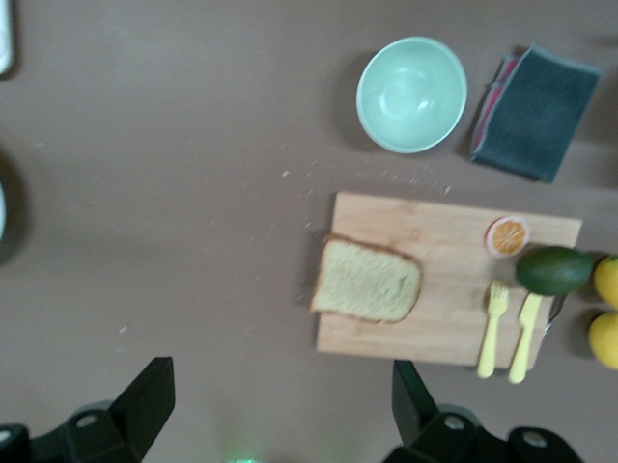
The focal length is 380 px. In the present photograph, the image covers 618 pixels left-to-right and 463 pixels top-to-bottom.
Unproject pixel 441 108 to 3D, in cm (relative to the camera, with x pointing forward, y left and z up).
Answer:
(43.2, -15.1, 14.5)

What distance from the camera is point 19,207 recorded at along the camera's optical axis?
1.654 feet

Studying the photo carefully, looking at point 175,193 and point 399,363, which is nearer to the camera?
point 399,363

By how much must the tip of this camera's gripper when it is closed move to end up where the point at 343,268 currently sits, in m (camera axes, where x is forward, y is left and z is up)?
(0.329, -0.053, 0.013)

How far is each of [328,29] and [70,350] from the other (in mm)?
590

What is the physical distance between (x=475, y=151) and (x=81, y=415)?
0.461 m

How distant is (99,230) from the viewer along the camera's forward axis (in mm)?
513

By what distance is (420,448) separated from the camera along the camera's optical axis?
0.304 feet

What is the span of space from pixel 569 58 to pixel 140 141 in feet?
1.764

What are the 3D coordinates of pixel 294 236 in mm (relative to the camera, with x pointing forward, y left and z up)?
(515, 23, -5)

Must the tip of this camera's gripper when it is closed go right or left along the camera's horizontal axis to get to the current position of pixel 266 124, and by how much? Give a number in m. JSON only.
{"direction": "left", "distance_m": 0.046}

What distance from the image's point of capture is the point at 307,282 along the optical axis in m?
0.535

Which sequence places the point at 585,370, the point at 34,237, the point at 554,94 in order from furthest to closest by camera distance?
the point at 585,370 → the point at 34,237 → the point at 554,94

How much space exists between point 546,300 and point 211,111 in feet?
1.710

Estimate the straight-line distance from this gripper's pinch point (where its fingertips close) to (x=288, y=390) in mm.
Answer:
465

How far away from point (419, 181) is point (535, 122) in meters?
0.151

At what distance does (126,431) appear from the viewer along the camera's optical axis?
0.370ft

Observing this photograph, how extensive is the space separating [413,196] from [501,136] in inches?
4.95

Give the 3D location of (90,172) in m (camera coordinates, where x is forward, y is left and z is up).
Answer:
(0.489, 0.292, 0.081)

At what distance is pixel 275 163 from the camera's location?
485 mm

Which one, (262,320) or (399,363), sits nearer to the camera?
(399,363)

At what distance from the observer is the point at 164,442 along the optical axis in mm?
621

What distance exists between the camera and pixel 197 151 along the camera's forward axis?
1.577 ft

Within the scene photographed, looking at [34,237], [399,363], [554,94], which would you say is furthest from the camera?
[34,237]

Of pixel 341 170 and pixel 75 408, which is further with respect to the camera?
pixel 75 408

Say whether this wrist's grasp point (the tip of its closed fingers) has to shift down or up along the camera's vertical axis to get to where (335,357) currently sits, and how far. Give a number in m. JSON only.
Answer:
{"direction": "down", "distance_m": 0.131}

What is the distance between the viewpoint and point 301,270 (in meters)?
0.530
